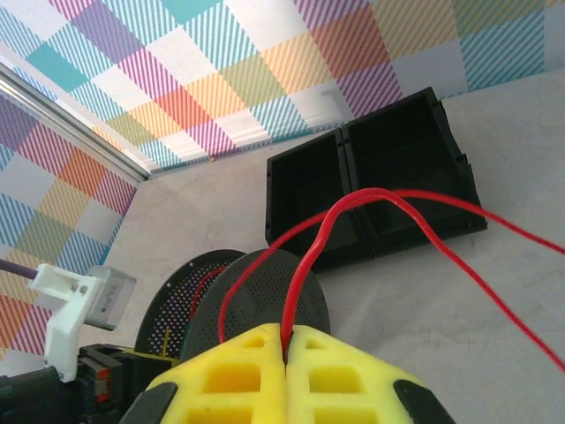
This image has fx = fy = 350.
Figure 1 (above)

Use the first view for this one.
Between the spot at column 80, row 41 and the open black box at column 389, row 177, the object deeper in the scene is the spot at column 80, row 41.
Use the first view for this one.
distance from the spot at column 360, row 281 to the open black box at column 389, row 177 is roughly 6.0 in
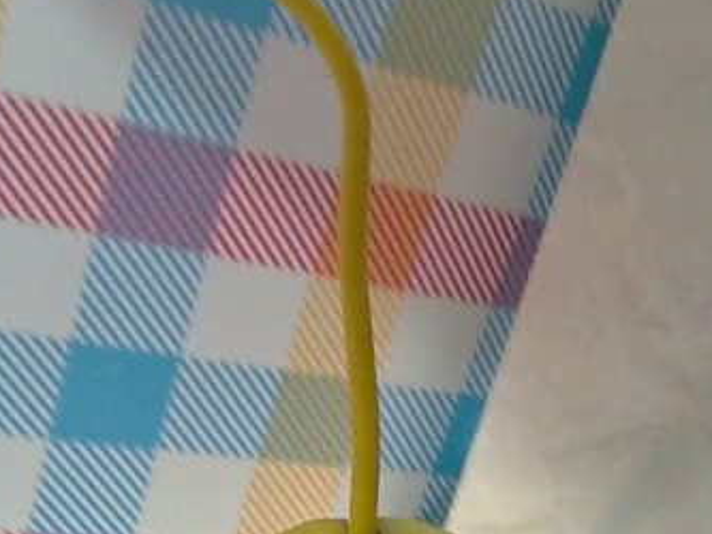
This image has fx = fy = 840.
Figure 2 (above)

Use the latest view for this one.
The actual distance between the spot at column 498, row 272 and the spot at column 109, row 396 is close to 13.6 in.
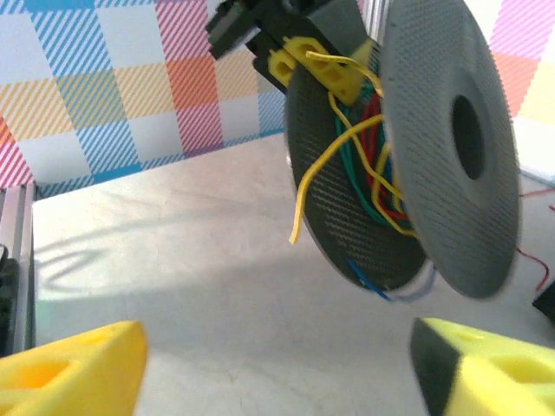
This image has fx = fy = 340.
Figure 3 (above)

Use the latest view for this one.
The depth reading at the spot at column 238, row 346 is 12.8 in.
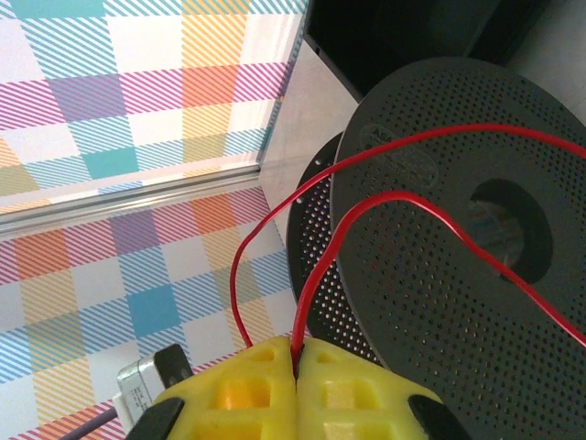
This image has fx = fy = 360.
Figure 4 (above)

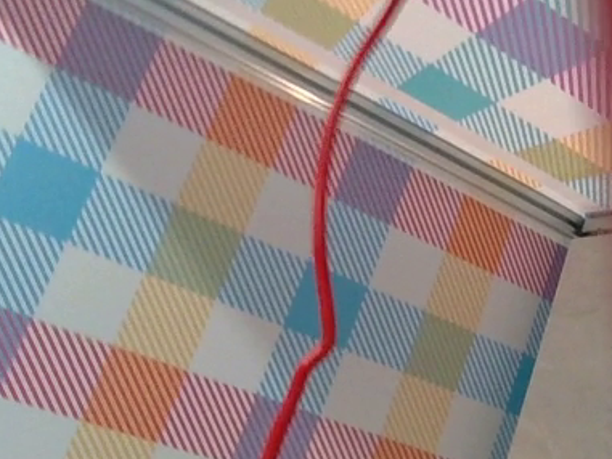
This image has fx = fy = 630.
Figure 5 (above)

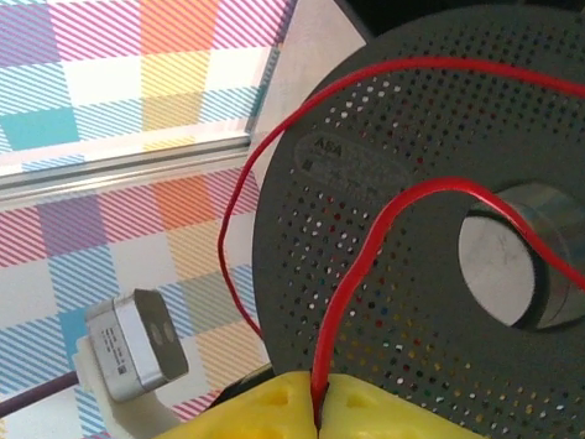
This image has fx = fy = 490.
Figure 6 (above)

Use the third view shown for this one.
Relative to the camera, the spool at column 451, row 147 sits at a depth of 7.2 in.
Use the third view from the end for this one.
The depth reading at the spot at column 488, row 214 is 7.5 in.
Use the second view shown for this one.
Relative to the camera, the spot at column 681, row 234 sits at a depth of 21.4 in.
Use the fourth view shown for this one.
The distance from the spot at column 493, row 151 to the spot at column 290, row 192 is 20.0 in.
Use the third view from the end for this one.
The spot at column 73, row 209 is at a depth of 28.9 in.
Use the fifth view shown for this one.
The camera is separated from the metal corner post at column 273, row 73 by 30.8 in.
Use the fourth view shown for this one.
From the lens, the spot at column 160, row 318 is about 28.2 in away.
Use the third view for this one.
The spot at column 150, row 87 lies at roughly 23.6 in from the camera.
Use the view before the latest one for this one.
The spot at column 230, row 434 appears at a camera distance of 29.8 in.
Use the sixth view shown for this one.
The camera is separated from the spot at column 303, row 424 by 2.8 in.
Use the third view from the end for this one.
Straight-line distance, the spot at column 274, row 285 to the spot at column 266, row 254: 2.9 in.
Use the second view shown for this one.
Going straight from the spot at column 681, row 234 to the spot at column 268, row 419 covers 14.5 in.
